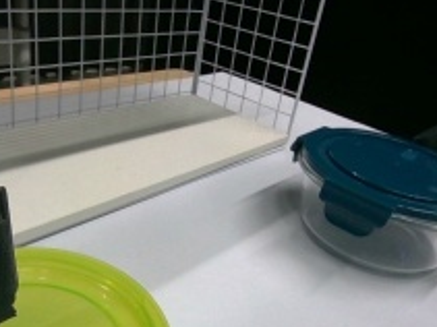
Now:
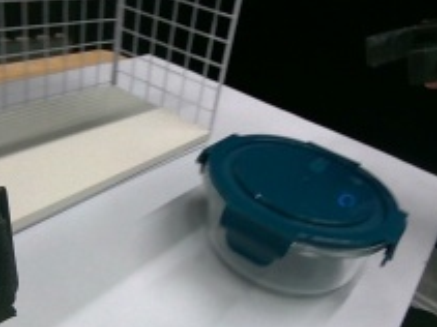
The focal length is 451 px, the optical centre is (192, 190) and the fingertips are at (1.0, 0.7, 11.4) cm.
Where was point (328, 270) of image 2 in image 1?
[425, 247]
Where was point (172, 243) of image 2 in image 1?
[266, 224]
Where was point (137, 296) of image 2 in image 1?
[236, 266]
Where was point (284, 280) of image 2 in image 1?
[379, 258]
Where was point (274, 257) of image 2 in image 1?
[374, 227]
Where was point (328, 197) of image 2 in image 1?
[421, 179]
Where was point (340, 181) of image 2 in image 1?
[432, 167]
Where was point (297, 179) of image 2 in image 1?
[390, 163]
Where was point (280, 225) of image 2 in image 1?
[379, 197]
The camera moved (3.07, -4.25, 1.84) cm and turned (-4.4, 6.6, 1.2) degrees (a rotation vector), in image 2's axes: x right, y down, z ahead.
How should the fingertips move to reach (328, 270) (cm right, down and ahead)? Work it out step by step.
In image 1: (425, 247)
Lens distortion: small
Corrected for the turn = (425, 247) rotated by (4.4, -6.6, -1.2) degrees = (362, 206)
Shift in y = 206 - 270 = -64 px
Pixels from centre = 206 - 190 = 16 px
Depth = (focal length · move down - pixels from centre · move ahead) / shift = (451 · (-4.25) - 16 · 1.84) / (-64) = (-1916.75 - 29.44) / (-64) = -1946.19 / (-64) = 30.4 cm
Right of the camera = (x - centre x) · depth / focal length = (328 - 192) · 30.4 / 451 = 9.2 cm
Down from the camera = (y - centre y) · depth / focal length = (270 - 190) · 30.4 / 451 = 5.4 cm
From the fingertips = (right, down, depth) - fingertips = (9.2, 5.4, 30.4) - (1.0, 0.7, 11.4) = (8.2, 4.7, 19.0) cm
Would the fingertips close on that exact spot? no
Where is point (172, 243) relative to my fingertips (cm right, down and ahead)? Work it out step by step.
In image 1: (266, 224)
Lens distortion: small
Corrected for the turn = (266, 224) rotated by (4.4, -6.6, -1.2) degrees = (214, 188)
Shift in y = 188 - 243 = -55 px
Pixels from centre = 188 - 190 = -2 px
Depth = (focal length · move down - pixels from centre · move ahead) / shift = (451 · (-4.25) - (-2) · 1.84) / (-55) = (-1916.75 - (-3.68)) / (-55) = -1913.07 / (-55) = 34.8 cm
Right of the camera = (x - centre x) · depth / focal length = (172 - 192) · 34.8 / 451 = -1.5 cm
Down from the camera = (y - centre y) · depth / focal length = (243 - 190) · 34.8 / 451 = 4.1 cm
From the fingertips = (right, down, depth) - fingertips = (-1.5, 4.1, 34.8) - (1.0, 0.7, 11.4) = (-2.5, 3.4, 23.4) cm
Would the fingertips close on that exact spot? no
